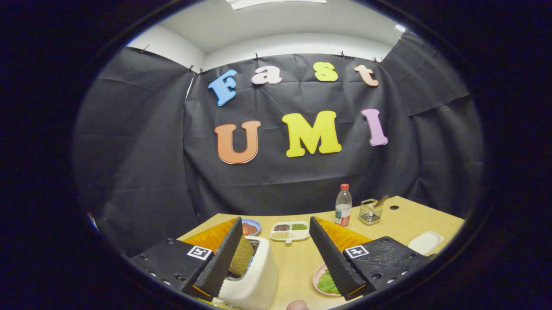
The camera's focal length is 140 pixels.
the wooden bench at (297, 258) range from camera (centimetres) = 31.9
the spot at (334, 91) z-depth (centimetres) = 86.5
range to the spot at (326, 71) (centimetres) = 86.5
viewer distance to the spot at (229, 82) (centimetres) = 88.1
